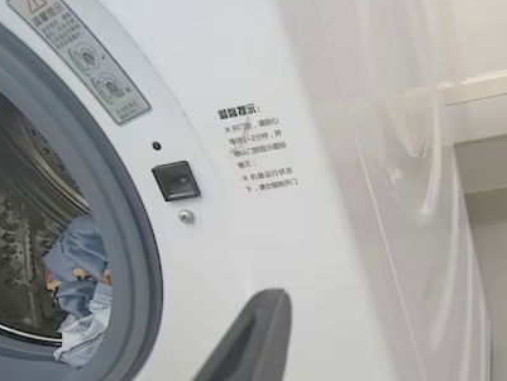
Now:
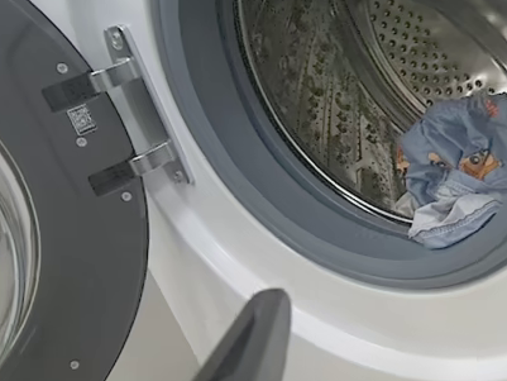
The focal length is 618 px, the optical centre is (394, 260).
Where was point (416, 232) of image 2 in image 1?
[61, 353]
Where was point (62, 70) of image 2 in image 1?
out of view
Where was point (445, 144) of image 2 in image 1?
[88, 258]
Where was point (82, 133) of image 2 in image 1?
out of view
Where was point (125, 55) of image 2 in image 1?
out of view
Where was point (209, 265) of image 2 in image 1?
out of view
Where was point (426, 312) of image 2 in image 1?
out of view
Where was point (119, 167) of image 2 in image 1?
out of view
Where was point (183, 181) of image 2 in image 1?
out of view
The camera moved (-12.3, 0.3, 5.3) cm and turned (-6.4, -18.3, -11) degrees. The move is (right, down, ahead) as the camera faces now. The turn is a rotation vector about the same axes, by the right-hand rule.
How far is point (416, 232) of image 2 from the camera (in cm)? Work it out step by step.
In image 1: (61, 353)
Lens distortion: small
Corrected for the turn = (61, 353) rotated by (6.4, 18.3, 11) degrees = (281, 237)
Disparity in x = 281 - 416 = -135 px
Pixels from centre = 281 - 394 = -113 px
Depth = (focal length * move right - pixels from centre * move ahead) / disparity = (618 * (-12.3) - (-113) * 5.3) / (-135) = (-7601.4 - (-598.9)) / (-135) = -7002.5 / (-135) = 51.9 cm
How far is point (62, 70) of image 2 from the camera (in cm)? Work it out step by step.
In image 1: out of view, so can't triangulate
Depth: about 47.1 cm
